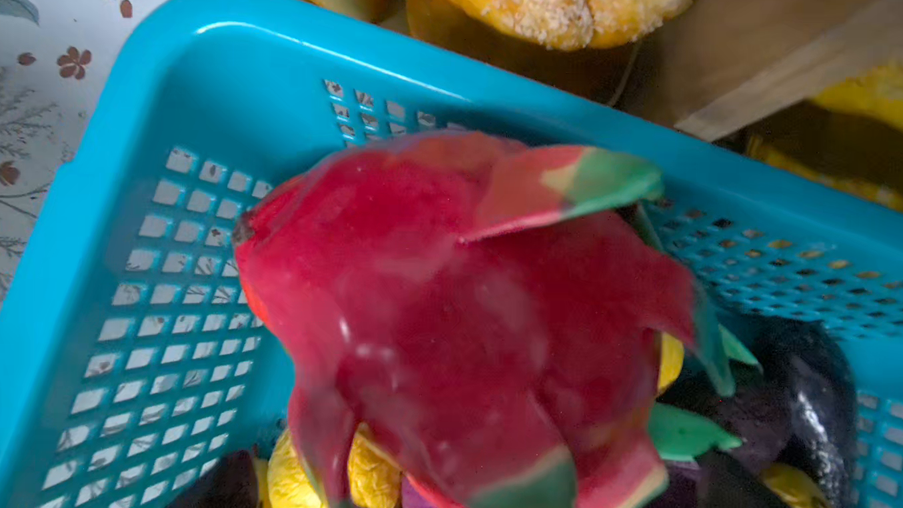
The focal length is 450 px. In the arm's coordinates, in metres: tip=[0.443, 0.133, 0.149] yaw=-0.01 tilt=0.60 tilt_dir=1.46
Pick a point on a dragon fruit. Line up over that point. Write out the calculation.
Dragon fruit: at (459, 329)
Spot straight below the gripper: (476, 477)
Error right in the image ≈ -0.004 m
Error up in the image ≈ 0.029 m
Image right, in the arm's axes = (cos(yaw), sin(yaw)) = (cos(-0.01), sin(-0.01)) = (1.000, -0.010)
Image up, in the arm's axes = (-sin(yaw), cos(yaw)) = (0.010, 1.000)
Move = error right · image right + error up · image up = -0.004 · (1.000, -0.010) + 0.029 · (0.010, 1.000) = (-0.004, 0.029) m
Target = tip + move = (0.443, 0.133) + (-0.004, 0.029) = (0.439, 0.162) m
Length of the move = √((-0.004)² + 0.029²) = 0.029 m
Lined up before moving (within 0.02 m)? 0.029 ≥ 0.02, so no
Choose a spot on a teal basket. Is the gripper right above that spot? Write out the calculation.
Teal basket: at (196, 33)
Spot straight below the gripper: (476, 477)
Error right in the image ≈ -0.079 m
Error up in the image ≈ 0.106 m
Image right, in the arm's axes = (cos(yaw), sin(yaw)) = (cos(-0.01), sin(-0.01)) = (1.000, -0.010)
Image up, in the arm's axes = (-sin(yaw), cos(yaw)) = (0.010, 1.000)
Move = error right · image right + error up · image up = -0.079 · (1.000, -0.010) + 0.106 · (0.010, 1.000) = (-0.078, 0.107) m
Target = tip + move = (0.443, 0.133) + (-0.078, 0.107) = (0.365, 0.240) m
Length of the move = √((-0.078)² + 0.107²) = 0.132 m
Lined up (within 0.02 m)? 0.132 ≥ 0.02, so no
